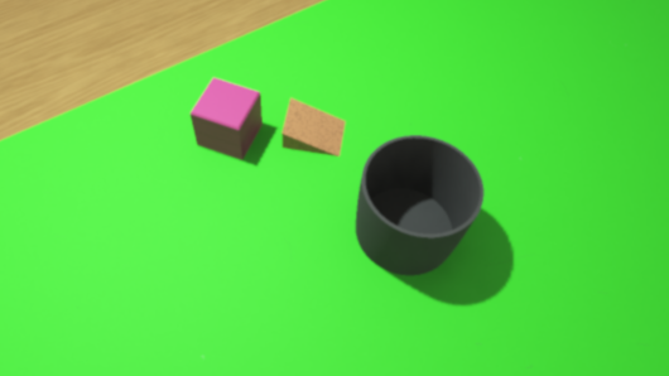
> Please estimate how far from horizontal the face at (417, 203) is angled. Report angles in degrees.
0
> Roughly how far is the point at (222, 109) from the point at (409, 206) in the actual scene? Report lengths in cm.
18.2
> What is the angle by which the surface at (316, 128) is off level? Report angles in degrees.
21
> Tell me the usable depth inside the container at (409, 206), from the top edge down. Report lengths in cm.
6.9
